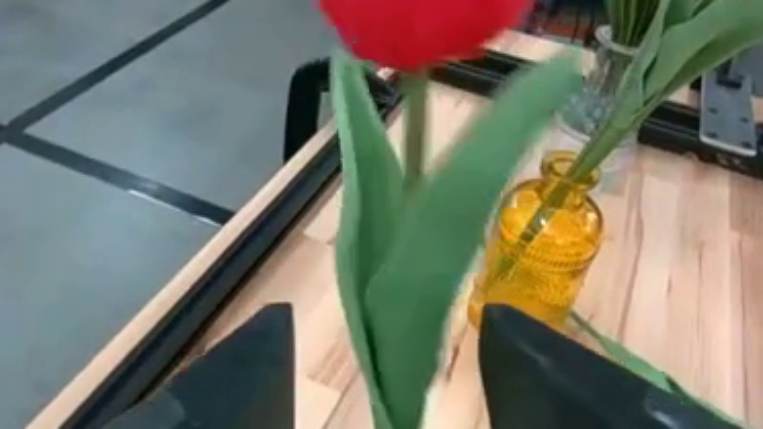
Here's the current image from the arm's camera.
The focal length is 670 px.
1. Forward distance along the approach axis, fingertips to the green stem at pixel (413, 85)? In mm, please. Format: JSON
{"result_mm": 22}
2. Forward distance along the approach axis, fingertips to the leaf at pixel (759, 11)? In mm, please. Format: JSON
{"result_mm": 176}
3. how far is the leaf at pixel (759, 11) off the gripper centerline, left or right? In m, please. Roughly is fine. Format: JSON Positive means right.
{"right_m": 0.16}
